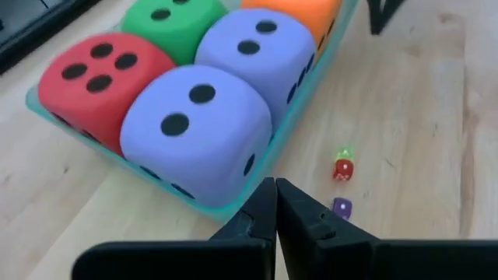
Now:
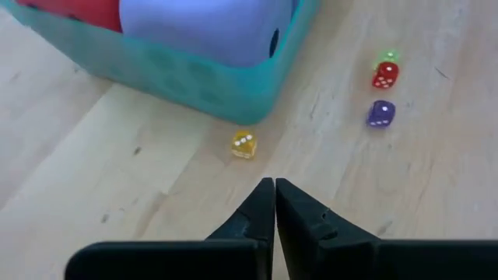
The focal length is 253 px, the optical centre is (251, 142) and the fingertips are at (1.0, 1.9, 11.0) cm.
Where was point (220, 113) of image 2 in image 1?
[202, 212]
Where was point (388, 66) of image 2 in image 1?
[344, 164]
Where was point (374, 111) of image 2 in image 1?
[334, 209]
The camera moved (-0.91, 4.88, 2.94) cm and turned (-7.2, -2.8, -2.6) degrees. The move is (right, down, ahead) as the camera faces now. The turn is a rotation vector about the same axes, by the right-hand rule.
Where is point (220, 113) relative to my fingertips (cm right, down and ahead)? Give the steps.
Same point in image 1: (202, 212)
Lens distortion: small
With the camera's turn undone = (202, 212) rotated by (7.2, 2.8, 2.6) degrees = (214, 176)
Parallax in y = 176 − 113 = 63 px
Pixels from centre = 176 − 142 = 34 px
Depth = (focal length × move down − pixels from centre × move ahead) / parallax = (253 × 4.88 − 34 × 2.94) / 63 = (1234.64 − 99.96) / 63 = 1134.68 / 63 = 18.0 cm
Right of the camera = (x − centre x) × depth / focal length = (220 − 251) × 18.0 / 253 = -2.2 cm
Down from the camera = (y − centre y) × depth / focal length = (113 − 142) × 18.0 / 253 = -2.1 cm
Offset = (right, down, depth) − fingertips = (-2.2, -2.1, 18.0) − (1.0, 1.9, 11.0) = (-3.2, -4.0, 7.0) cm
Between the fingers? no
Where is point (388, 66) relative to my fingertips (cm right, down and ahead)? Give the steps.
Same point in image 1: (344, 164)
Lens distortion: small
With the camera's turn undone = (344, 164) rotated by (7.2, 2.8, 2.6) degrees = (358, 137)
Parallax in y = 137 − 66 = 71 px
Pixels from centre = 137 − 142 = -5 px
Depth = (focal length × move down − pixels from centre × move ahead) / parallax = (253 × 4.88 − (-5) × 2.94) / 71 = (1234.64 − (-14.7)) / 71 = 1249.34 / 71 = 17.6 cm
Right of the camera = (x − centre x) × depth / focal length = (388 − 251) × 17.6 / 253 = 9.5 cm
Down from the camera = (y − centre y) × depth / focal length = (66 − 142) × 17.6 / 253 = -5.3 cm
Offset = (right, down, depth) − fingertips = (9.5, -5.3, 17.6) − (1.0, 1.9, 11.0) = (8.5, -7.2, 6.6) cm
Between the fingers? no
